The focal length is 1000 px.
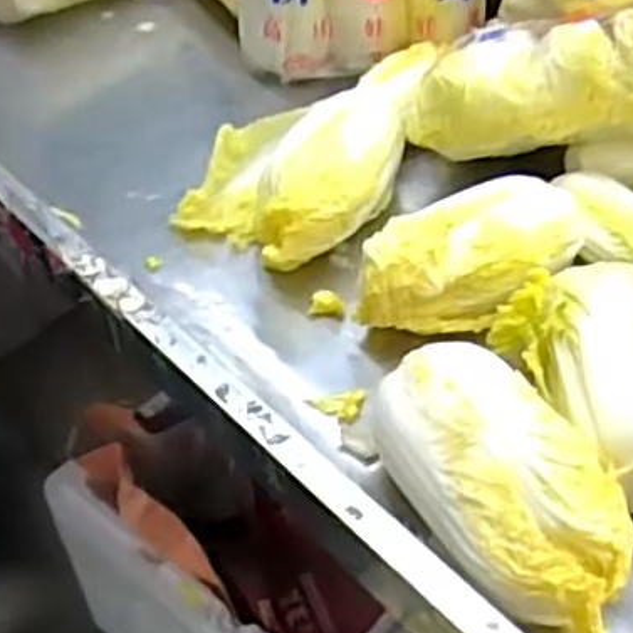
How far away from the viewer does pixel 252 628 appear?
81.2cm

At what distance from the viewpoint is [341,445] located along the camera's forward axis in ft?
1.691

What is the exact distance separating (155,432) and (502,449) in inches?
18.79

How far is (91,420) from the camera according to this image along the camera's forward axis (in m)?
0.878

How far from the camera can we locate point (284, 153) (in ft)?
2.020

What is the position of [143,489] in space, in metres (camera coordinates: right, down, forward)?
(-0.146, 0.147, 0.857)

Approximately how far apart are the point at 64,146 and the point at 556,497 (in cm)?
46.7

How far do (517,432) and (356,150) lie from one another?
248 millimetres

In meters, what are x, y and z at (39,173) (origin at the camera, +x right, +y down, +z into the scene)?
(-0.189, -0.098, 0.707)

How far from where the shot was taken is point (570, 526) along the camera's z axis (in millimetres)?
412

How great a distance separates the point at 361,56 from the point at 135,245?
0.836ft

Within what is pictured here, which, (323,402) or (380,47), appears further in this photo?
(380,47)

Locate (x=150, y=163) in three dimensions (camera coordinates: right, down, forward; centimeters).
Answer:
(-11.6, -10.7, 71.6)

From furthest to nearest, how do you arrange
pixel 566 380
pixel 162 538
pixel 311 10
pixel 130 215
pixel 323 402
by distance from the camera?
pixel 162 538
pixel 311 10
pixel 130 215
pixel 323 402
pixel 566 380

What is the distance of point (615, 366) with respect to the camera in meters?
0.461

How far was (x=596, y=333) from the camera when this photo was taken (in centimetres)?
47.2

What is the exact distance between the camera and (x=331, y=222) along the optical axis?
60.2cm

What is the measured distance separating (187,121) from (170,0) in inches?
8.21

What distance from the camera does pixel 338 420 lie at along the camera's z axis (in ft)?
1.729

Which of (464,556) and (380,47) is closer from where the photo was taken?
(464,556)

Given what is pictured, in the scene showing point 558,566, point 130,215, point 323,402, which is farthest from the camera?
point 130,215

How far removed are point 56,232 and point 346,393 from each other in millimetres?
206
